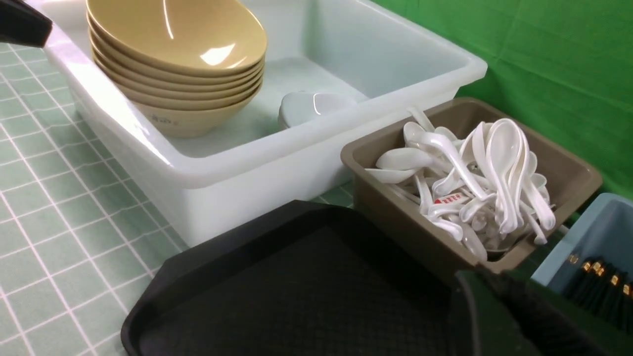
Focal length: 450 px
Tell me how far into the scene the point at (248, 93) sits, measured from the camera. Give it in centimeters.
59.4 centimeters, roughly.
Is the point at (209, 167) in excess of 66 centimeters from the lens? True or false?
false
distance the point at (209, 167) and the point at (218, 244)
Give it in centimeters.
They're about 11.1 centimeters apart.
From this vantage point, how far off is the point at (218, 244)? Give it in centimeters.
Somewhere near 46.4 centimeters.
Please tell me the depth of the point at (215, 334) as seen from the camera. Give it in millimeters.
Roughly 420 millimeters from the viewpoint.
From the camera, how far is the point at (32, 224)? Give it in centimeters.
48.3 centimeters or so.
